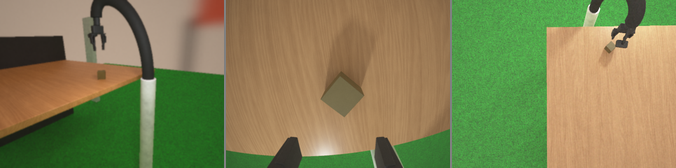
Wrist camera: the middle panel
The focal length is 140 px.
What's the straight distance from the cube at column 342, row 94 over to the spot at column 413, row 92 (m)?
0.165 metres
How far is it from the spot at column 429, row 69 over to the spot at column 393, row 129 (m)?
Somewhere around 0.164 metres.
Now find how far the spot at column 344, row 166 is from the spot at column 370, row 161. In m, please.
Roughly 0.311 metres.
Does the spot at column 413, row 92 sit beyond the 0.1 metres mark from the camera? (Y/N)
Y
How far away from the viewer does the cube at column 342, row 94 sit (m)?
Maybe 0.231 metres.
